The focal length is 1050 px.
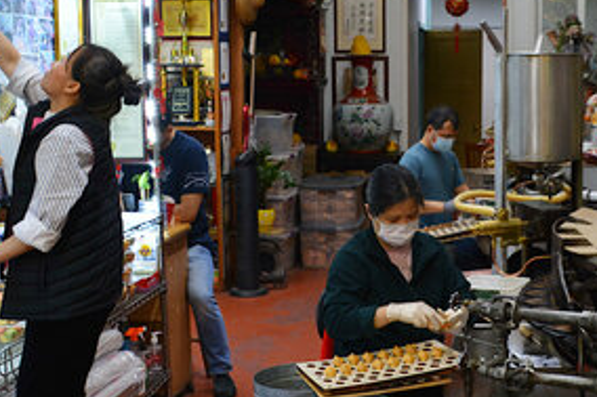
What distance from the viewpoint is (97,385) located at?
450 cm

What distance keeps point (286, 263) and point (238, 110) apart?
1.30 metres

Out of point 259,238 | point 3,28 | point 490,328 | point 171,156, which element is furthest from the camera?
point 259,238

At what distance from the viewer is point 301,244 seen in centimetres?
909

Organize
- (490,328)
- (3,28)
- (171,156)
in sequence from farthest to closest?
(171,156)
(3,28)
(490,328)

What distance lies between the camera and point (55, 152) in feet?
10.9

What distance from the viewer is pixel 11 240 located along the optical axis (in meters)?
3.33

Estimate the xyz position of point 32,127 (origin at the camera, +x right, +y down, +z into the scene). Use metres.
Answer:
(-0.83, -0.22, 3.49)

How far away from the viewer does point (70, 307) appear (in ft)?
11.1

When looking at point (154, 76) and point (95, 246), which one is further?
point (154, 76)

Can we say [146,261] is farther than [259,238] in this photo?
No

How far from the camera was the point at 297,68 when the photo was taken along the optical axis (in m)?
9.91

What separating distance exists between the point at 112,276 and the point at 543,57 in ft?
5.74

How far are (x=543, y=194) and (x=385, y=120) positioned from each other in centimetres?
565

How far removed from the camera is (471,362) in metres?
3.08

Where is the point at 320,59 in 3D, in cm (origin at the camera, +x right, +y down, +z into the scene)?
(22, -132, 1013)

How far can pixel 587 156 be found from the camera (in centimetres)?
681

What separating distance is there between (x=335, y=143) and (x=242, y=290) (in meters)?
2.57

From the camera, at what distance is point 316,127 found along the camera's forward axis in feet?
33.3

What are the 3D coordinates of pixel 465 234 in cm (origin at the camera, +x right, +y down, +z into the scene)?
(64, 14, 397)

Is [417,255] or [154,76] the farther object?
[154,76]

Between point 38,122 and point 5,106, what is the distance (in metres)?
1.07

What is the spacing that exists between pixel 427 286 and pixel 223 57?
4930 mm
